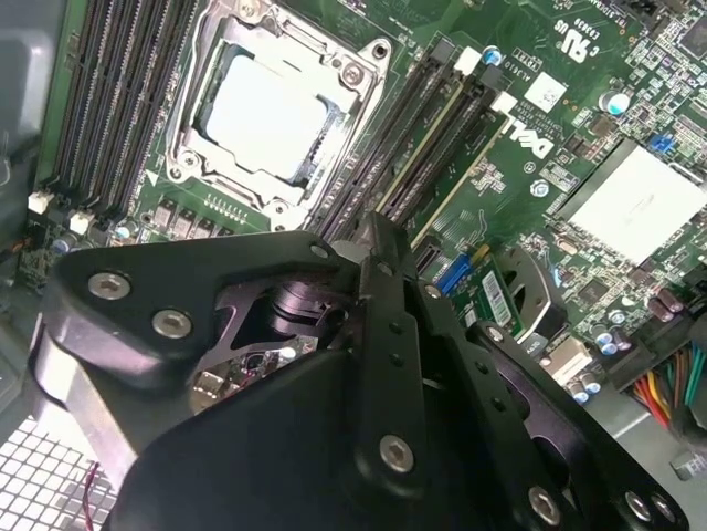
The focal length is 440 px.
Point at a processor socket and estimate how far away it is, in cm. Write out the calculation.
Location: (276, 99)
Edge pixels: (180, 87), (352, 142)
Span in pixels = √((352 - 180)² + (142 - 87)²) = 181 px
True span ≈ 7.7 cm
Depth = focal length · true span / span in pixels = 440 · 7.7 / 181 = 18.7 cm
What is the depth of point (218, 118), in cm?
18.7
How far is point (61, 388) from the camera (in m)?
0.072
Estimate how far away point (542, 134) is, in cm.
18.7
